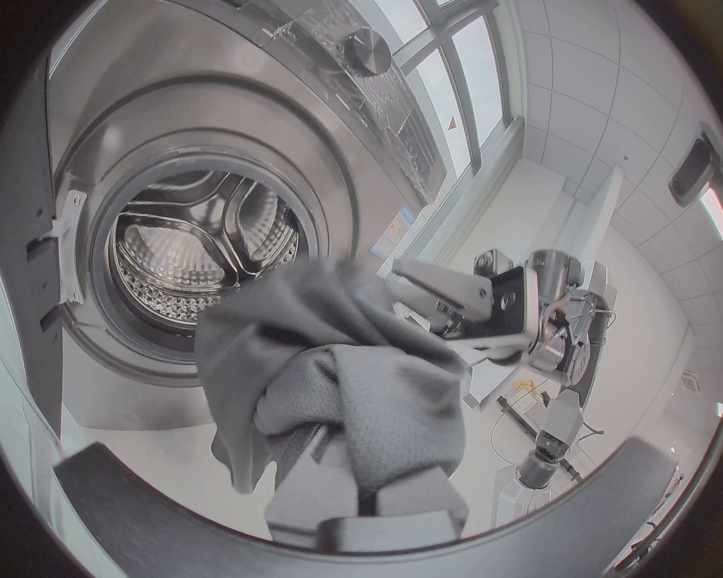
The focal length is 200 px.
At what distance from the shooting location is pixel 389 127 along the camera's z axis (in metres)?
0.206

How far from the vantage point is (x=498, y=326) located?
0.108 metres

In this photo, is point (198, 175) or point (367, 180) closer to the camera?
point (367, 180)

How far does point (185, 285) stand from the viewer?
416 millimetres

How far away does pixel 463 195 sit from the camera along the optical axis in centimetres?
177.3

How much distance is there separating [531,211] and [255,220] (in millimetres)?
2782

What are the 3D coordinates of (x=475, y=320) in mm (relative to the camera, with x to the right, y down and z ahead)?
(79, 22, 124)

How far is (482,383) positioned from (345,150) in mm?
2010

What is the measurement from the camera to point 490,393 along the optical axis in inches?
55.94

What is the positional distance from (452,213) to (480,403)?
72.73 inches

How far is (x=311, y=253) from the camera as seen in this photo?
0.283 metres

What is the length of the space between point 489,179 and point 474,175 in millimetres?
166

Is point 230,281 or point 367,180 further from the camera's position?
point 230,281

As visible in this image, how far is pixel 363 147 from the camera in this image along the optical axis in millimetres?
216

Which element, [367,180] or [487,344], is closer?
[487,344]

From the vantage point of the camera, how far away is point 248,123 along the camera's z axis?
13.7 centimetres

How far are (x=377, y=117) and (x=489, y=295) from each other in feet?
0.769

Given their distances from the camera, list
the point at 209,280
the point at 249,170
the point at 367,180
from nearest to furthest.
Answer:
the point at 249,170 < the point at 367,180 < the point at 209,280

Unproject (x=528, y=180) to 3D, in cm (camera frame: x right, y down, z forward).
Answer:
(211.9, -137.7, 180.8)

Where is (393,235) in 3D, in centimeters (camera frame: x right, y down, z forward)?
(6.1, -10.5, 37.2)

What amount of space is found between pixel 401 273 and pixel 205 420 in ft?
1.926

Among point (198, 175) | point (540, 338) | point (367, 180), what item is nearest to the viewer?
point (540, 338)

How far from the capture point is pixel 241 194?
0.389 meters
